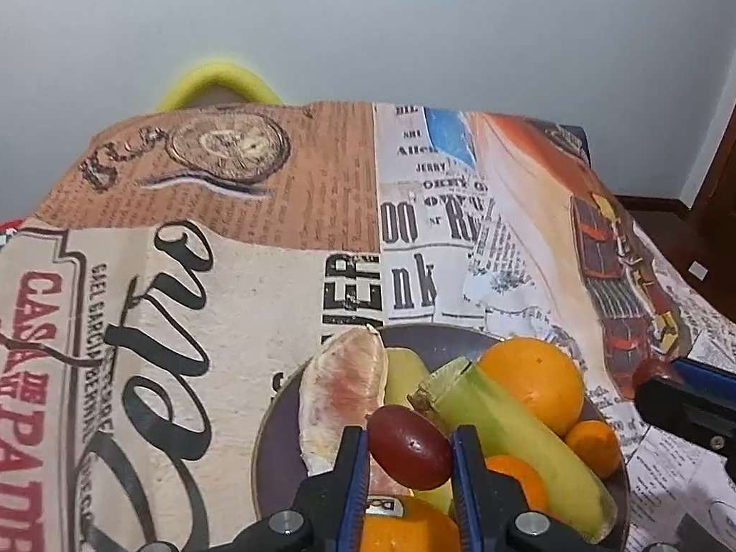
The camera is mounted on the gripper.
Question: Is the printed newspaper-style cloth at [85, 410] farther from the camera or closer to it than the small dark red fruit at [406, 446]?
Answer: farther

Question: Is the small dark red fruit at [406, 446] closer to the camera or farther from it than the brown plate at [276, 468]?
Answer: closer

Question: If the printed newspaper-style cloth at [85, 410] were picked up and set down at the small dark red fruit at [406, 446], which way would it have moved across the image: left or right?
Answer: right

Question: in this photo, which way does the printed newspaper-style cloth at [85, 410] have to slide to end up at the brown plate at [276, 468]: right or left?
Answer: right

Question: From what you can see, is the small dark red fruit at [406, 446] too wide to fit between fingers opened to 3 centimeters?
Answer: Nope.

